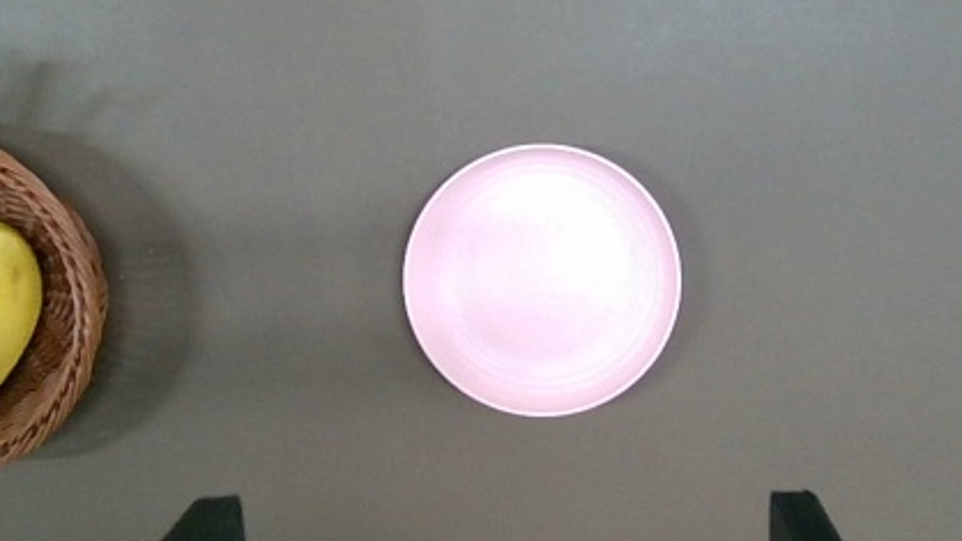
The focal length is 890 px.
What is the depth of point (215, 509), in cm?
14.3
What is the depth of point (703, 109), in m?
0.637
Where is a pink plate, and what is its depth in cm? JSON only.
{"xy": [544, 256], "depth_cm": 63.8}
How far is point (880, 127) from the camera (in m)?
0.638
